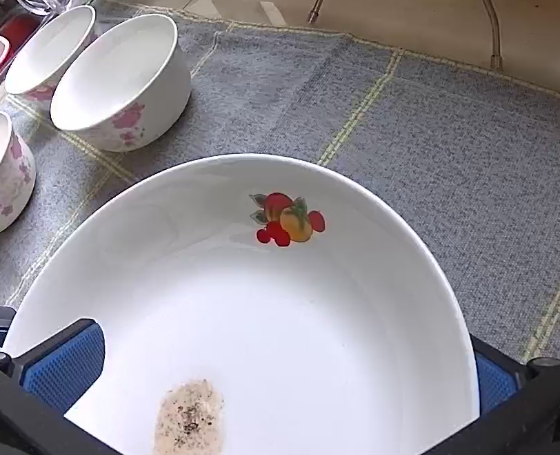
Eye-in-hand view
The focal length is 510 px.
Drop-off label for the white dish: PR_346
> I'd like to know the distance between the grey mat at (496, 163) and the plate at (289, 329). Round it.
~15 cm.
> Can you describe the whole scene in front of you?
A large white dish with a fruit picture inside its rim sits between the blue pads of the gripper, and there is a brownish speckled patch in it. Smaller white bowls with pink flowers stand at the upper left. Everything rests on a grey cloth with yellow lines.
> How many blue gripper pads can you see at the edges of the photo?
Two blue pads
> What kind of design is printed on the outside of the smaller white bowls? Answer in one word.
Floral
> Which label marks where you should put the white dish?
PR_346
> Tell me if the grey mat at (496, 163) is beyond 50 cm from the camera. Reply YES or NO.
NO.
